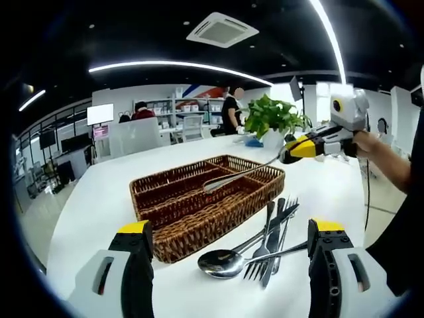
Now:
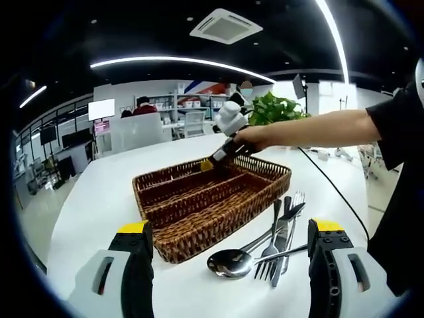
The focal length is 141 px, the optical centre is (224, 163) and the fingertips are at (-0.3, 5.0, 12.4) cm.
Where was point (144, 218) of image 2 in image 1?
[140, 220]
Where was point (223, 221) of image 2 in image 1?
[214, 223]
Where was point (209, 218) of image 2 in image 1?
[202, 220]
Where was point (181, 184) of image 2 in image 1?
[177, 187]
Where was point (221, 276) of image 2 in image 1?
[212, 276]
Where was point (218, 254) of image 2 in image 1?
[209, 254]
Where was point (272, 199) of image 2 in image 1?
[265, 200]
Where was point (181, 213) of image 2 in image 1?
[175, 215]
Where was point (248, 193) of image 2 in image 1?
[242, 195]
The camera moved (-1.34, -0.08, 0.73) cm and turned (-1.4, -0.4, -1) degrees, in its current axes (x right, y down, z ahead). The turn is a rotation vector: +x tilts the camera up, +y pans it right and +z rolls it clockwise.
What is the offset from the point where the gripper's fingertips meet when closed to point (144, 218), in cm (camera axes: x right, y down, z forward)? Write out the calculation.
Match in image 1: (140, 220)
Lens distortion: too large to triangulate
Estimated depth ≈ 17.7 cm
Right of the camera ≈ -12.1 cm
Down from the camera ≈ 8.5 cm
From the fingertips = (right, down, depth) − fingertips = (-12.1, 8.5, 17.7) − (-0.3, 5.0, 12.4) = (-11.8, 3.5, 5.3) cm
Would the fingertips close on that exact spot? no
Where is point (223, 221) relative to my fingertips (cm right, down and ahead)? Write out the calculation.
Match in image 1: (214, 223)
Lens distortion: small
Without the rotation = (214, 223) rotated by (1.4, 0.4, 1) degrees = (214, 219)
Disparity in x = 214 − 223 = -9 px, too small to triangulate
Estimated depth ≈ 19.2 cm
Right of the camera ≈ -0.1 cm
Down from the camera ≈ 8.5 cm
From the fingertips = (right, down, depth) − fingertips = (-0.1, 8.5, 19.2) − (-0.3, 5.0, 12.4) = (0.2, 3.5, 6.8) cm
Would the fingertips close on that exact spot? no
